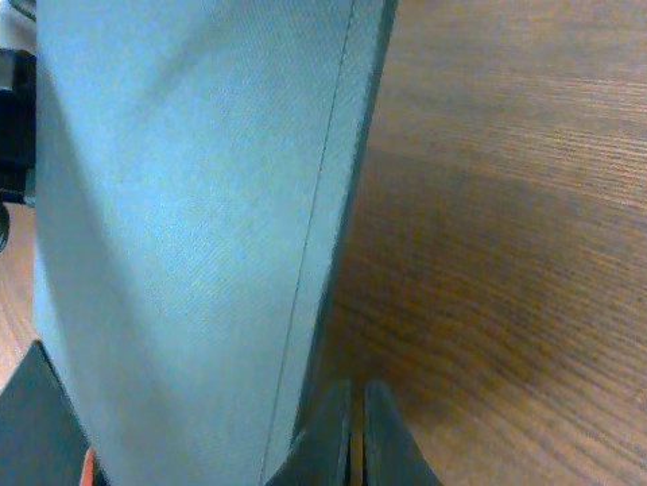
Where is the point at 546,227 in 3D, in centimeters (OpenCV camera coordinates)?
(9.7, -0.7, 18.2)

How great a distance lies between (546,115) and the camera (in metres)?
0.201

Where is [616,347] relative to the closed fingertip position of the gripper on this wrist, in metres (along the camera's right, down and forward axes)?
(0.101, 0.004, 0.057)

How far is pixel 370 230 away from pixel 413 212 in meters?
0.026

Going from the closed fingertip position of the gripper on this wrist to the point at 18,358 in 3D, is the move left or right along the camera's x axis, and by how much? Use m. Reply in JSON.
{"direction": "left", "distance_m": 0.274}

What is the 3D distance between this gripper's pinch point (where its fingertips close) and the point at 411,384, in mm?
105

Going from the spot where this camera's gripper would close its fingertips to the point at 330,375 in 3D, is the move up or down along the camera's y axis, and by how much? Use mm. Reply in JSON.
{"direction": "down", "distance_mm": 31}

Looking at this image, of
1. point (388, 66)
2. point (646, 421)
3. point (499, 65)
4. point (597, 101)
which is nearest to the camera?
point (646, 421)

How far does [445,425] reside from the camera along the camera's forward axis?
0.578 ft

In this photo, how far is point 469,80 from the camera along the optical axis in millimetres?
235

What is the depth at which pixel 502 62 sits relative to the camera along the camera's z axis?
0.744 ft

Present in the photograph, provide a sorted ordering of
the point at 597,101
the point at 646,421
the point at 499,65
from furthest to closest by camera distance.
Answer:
the point at 499,65 → the point at 597,101 → the point at 646,421

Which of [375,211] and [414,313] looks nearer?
[414,313]

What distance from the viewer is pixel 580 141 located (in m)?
0.187

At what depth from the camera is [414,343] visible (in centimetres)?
19.7

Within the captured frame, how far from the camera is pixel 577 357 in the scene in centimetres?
15.8

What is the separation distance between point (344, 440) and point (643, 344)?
137 millimetres

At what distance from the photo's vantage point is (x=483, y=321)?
0.600 feet

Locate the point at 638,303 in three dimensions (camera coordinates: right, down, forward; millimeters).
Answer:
(117, 22, 153)

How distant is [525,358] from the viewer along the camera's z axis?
0.552 ft

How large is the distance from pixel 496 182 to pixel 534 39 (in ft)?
0.279

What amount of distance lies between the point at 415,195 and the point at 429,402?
10.3 centimetres

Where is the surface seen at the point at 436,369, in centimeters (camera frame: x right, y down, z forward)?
(4.9, 5.5, 18.7)

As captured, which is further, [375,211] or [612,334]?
[375,211]

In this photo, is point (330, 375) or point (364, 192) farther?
point (364, 192)

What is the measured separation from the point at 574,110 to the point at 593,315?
0.097m

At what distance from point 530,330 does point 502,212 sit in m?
0.055
